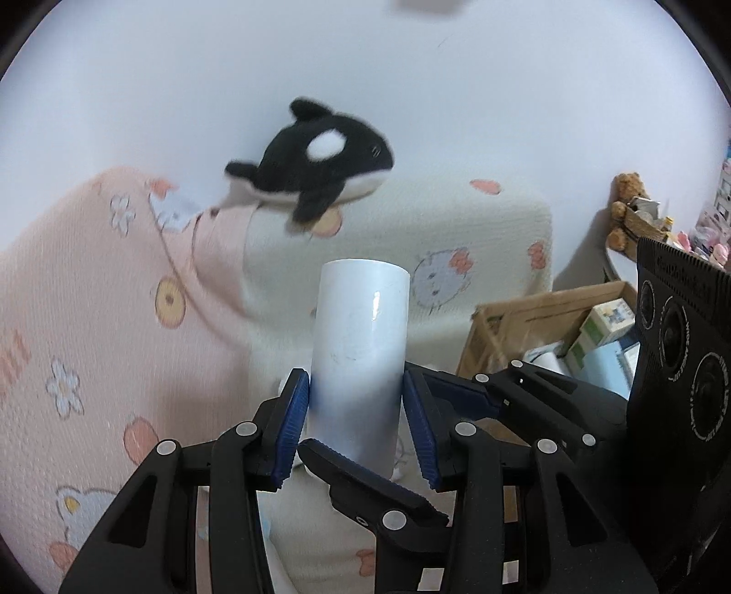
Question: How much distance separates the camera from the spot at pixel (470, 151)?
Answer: 424 millimeters

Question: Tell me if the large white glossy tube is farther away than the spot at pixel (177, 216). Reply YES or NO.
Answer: NO

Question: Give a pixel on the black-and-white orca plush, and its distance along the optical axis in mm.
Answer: (315, 168), 307 millimeters

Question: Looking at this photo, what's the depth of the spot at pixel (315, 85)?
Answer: 318 millimeters

